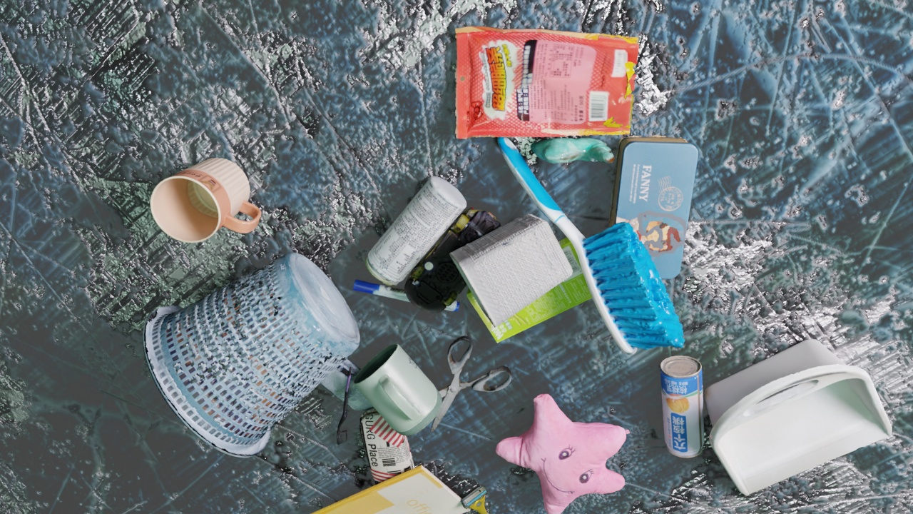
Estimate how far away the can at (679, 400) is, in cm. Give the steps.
Endpoints: (680, 355), (686, 458)
Actual size: about 14.1 cm
Size in pixels = sqrt((686 - 680)^2 + (458 - 355)^2) = 103 px
Focal length: about 650 px
Depth = focal length * actual size / size in pixels = 650 * 14.1 / 103 = 89.0 cm
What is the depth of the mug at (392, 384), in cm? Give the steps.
Endpoints: (371, 360), (429, 424)
Actual size: about 11.8 cm
Size in pixels = sqrt((429 - 371)^2 + (424 - 360)^2) = 86 px
Depth = focal length * actual size / size in pixels = 650 * 11.8 / 86 = 89.2 cm
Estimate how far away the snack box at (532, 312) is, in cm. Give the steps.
Endpoints: (479, 317), (580, 267)
Actual size: about 14.8 cm
Size in pixels = sqrt((580 - 479)^2 + (317 - 267)^2) = 113 px
Depth = focal length * actual size / size in pixels = 650 * 14.8 / 113 = 85.1 cm
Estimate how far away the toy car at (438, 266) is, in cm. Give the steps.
Endpoints: (486, 210), (419, 306)
Actual size: about 15.2 cm
Size in pixels = sqrt((486 - 419)^2 + (306 - 210)^2) = 117 px
Depth = focal length * actual size / size in pixels = 650 * 15.2 / 117 = 84.4 cm
